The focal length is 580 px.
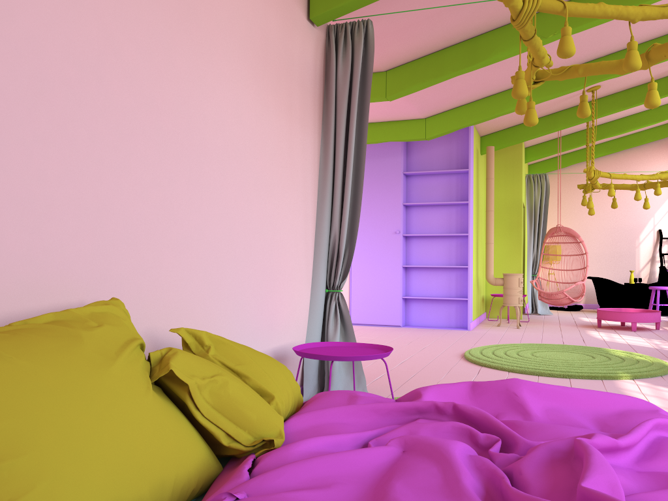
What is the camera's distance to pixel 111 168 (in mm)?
2243

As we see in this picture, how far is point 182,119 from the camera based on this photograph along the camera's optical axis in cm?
268

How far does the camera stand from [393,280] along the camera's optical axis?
8.75 m

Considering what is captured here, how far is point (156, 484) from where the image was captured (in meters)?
1.49

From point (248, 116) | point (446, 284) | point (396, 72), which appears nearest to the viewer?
point (248, 116)

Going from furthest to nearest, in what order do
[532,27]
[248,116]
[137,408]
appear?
[532,27] > [248,116] > [137,408]

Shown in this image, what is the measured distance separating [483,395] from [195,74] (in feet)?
6.43

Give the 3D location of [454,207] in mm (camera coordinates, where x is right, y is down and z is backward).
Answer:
(1811, -753, -8704)

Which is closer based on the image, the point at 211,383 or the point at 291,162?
the point at 211,383

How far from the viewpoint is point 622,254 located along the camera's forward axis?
41.3ft

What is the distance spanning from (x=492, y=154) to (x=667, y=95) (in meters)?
2.67

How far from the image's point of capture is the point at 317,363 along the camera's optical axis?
13.4 feet

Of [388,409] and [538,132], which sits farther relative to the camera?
[538,132]

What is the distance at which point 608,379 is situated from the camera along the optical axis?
4.85 meters

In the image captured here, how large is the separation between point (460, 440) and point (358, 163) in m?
2.75

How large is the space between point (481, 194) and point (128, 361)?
8779 mm

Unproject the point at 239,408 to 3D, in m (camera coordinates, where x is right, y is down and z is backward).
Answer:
(-0.31, 0.49, -1.87)

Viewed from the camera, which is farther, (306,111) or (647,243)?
(647,243)

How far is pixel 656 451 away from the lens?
1.76 metres

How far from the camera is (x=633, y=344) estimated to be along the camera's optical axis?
7106mm

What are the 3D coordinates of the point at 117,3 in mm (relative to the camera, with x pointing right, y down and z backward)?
(-851, -995, -2270)

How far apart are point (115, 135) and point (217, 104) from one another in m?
0.80

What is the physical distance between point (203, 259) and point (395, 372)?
275 cm
